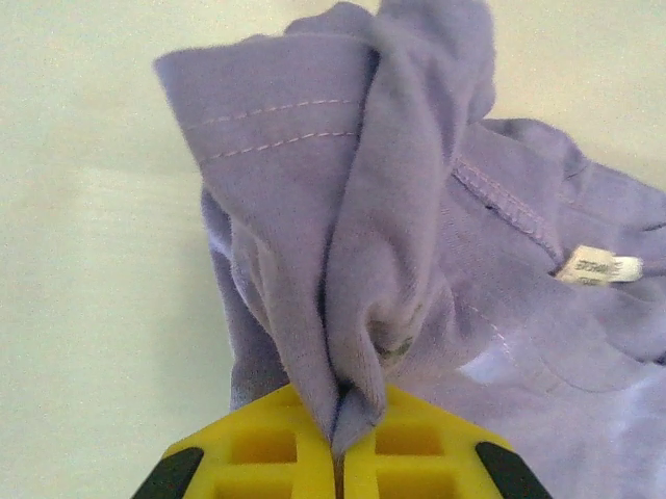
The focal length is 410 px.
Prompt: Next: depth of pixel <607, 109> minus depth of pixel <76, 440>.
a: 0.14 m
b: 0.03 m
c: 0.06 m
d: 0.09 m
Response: c

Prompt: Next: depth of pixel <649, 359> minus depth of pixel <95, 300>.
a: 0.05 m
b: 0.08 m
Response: a

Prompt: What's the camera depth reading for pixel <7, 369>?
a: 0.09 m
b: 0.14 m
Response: b

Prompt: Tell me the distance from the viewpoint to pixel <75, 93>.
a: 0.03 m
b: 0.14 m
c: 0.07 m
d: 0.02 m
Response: b

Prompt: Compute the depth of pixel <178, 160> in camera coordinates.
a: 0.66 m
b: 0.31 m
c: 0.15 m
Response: c

